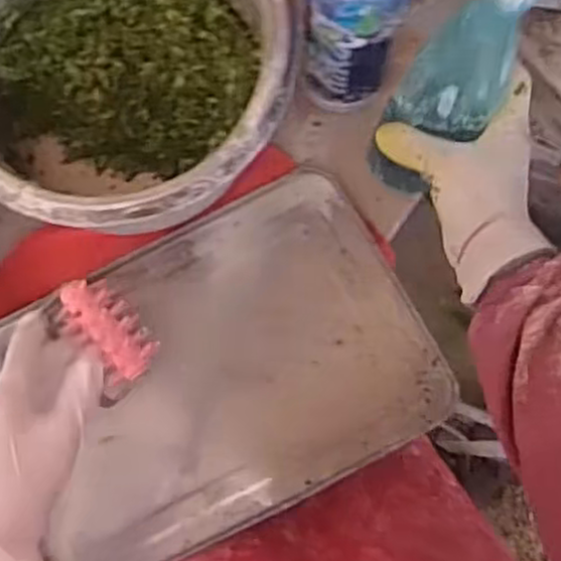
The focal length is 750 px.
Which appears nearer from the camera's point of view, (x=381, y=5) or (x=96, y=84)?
(x=381, y=5)

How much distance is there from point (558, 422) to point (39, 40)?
0.47 metres

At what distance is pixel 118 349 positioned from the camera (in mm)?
560

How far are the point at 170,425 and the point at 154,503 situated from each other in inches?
2.47

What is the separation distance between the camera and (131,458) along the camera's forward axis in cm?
58.1

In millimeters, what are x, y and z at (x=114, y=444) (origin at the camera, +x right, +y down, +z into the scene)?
(-134, 132, 583)

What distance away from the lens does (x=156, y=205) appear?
0.49 meters

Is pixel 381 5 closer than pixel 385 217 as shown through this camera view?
Yes

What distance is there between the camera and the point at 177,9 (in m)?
0.62

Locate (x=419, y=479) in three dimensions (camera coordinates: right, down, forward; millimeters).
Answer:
(116, 168, 625)

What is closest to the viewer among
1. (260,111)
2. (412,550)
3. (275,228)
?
(260,111)

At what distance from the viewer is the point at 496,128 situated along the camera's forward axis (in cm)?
52.9

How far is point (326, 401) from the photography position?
58.4 centimetres

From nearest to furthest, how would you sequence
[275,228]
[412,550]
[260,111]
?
[260,111]
[412,550]
[275,228]

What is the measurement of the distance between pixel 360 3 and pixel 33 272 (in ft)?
1.06

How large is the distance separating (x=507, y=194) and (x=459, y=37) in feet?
0.33

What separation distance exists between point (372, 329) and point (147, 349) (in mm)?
175

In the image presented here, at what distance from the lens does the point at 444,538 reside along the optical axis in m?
0.57

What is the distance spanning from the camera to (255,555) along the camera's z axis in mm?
566

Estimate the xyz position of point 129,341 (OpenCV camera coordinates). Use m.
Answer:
(-0.115, 0.047, 0.562)

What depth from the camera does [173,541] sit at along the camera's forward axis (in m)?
0.56

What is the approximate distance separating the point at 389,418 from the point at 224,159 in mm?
230

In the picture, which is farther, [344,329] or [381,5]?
[344,329]
